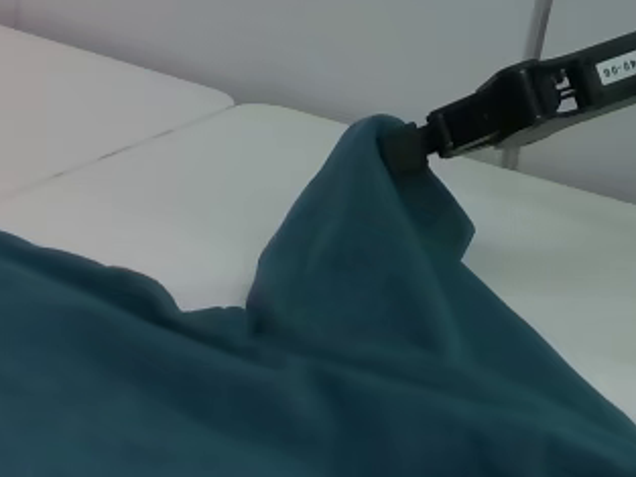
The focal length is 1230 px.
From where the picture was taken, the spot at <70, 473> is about 405 mm away.
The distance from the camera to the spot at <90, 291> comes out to 520 mm.
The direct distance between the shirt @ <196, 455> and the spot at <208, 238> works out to 204 mm.
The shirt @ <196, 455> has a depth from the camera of 424 mm.
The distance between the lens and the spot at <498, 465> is 422 mm.
